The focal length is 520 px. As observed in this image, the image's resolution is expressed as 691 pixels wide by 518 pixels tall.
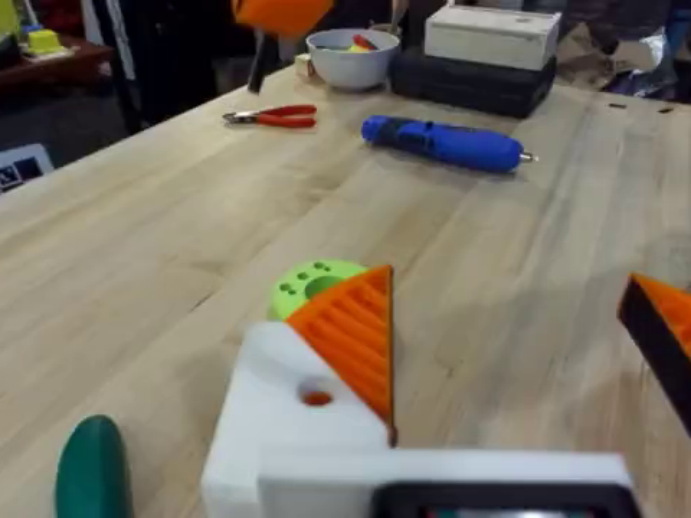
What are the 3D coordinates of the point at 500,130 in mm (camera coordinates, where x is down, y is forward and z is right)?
(-183, 734, 220)

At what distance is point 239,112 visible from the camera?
0.784m

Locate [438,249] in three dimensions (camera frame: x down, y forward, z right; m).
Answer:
(-0.009, 0.498, 0.089)

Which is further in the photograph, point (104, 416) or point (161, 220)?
point (161, 220)

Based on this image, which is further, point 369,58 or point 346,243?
point 369,58

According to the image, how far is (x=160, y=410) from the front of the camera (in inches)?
14.01

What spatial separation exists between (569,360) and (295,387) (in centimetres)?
30.6

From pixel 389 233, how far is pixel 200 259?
18.1cm

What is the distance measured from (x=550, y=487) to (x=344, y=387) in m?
0.056

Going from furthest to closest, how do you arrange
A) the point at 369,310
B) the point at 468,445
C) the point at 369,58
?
the point at 369,58 > the point at 468,445 > the point at 369,310

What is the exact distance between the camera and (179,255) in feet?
1.645

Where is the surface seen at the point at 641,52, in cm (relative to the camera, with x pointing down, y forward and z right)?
(-39.6, 97.1, 56.7)

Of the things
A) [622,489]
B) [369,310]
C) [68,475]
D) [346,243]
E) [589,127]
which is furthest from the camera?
[589,127]

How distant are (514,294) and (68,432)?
34.6cm

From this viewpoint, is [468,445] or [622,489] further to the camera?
[468,445]

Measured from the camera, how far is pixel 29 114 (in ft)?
10.939

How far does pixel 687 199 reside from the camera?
57.0 cm

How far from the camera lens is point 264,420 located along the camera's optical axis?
0.411 ft

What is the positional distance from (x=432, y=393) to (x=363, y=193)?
28.8 centimetres

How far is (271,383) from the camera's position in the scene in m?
0.136

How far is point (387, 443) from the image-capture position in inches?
4.81

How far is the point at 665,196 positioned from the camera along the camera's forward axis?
57.7cm

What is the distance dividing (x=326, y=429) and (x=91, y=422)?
0.249 m
